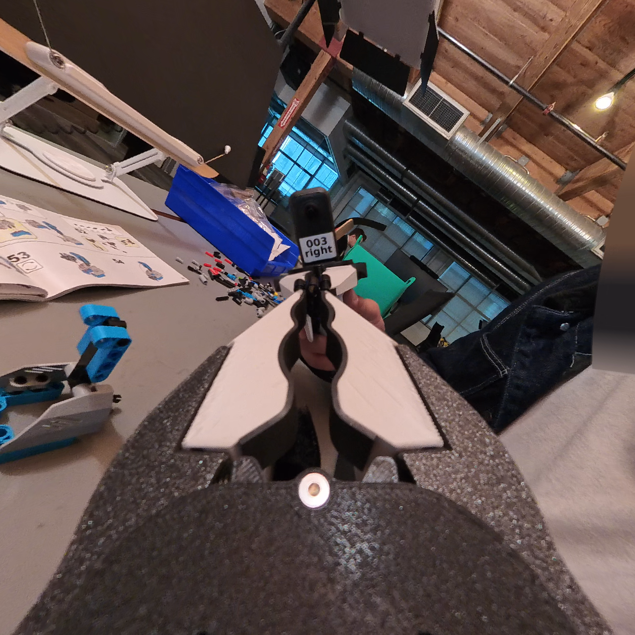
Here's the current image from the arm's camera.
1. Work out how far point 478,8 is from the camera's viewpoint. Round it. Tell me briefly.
From where the picture was taken, point 478,8 is about 259 centimeters away.
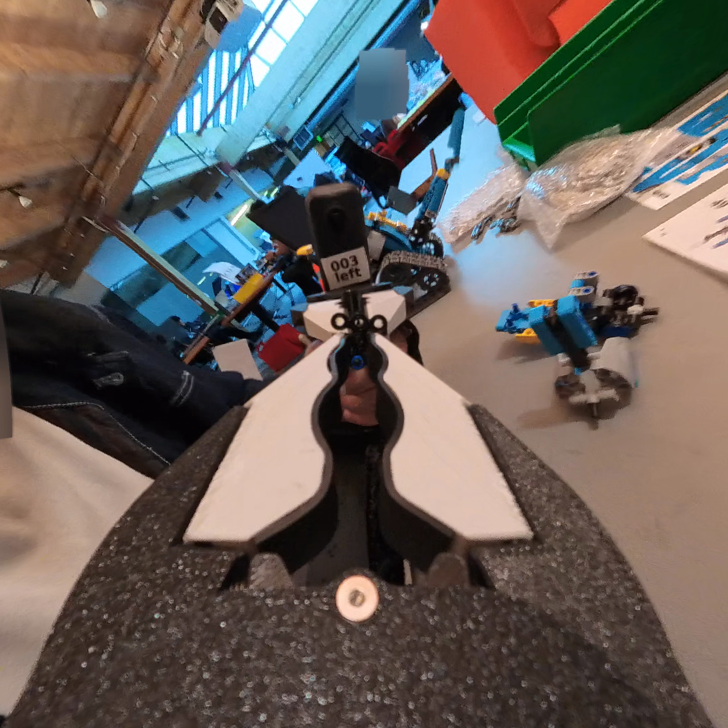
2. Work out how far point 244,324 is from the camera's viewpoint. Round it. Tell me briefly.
From where the picture was taken, point 244,324 is about 471 centimeters away.
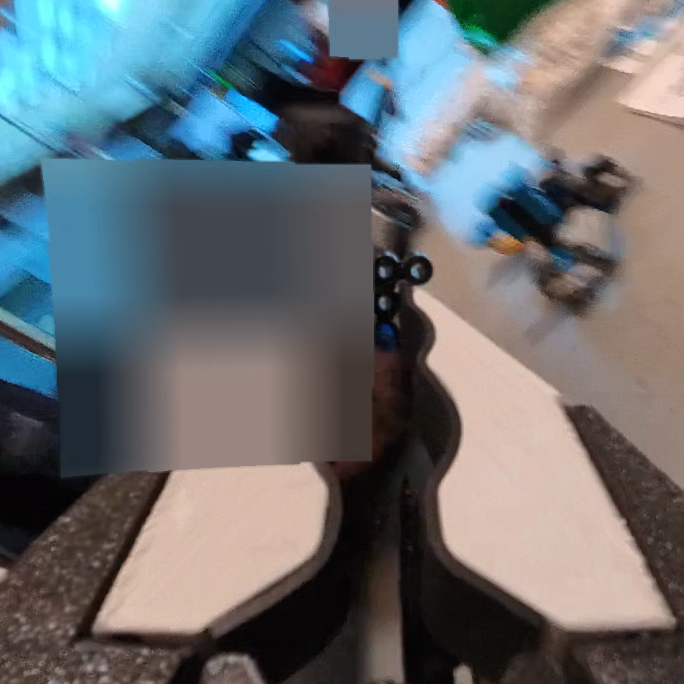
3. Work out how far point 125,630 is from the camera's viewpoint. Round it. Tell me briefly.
From where the picture was taken, point 125,630 is about 7 centimeters away.
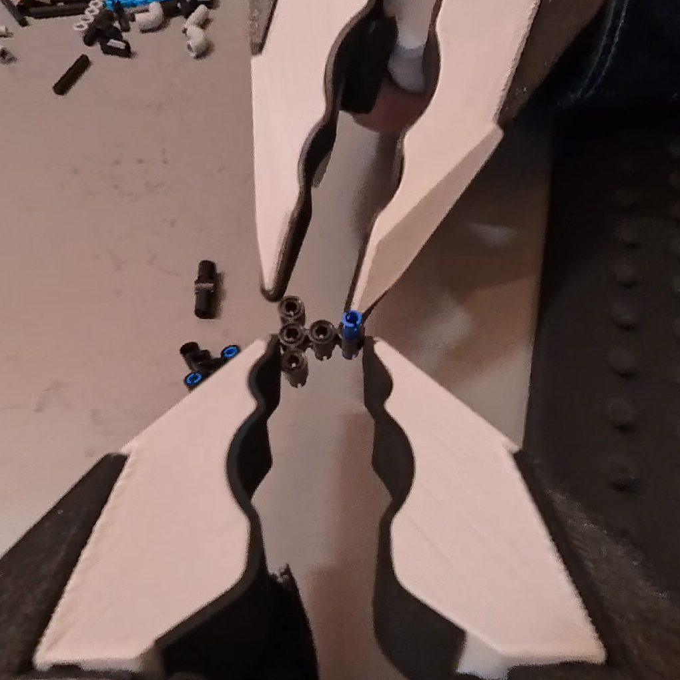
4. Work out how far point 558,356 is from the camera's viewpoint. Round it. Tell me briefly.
From where the picture was taken, point 558,356 is about 20 centimeters away.
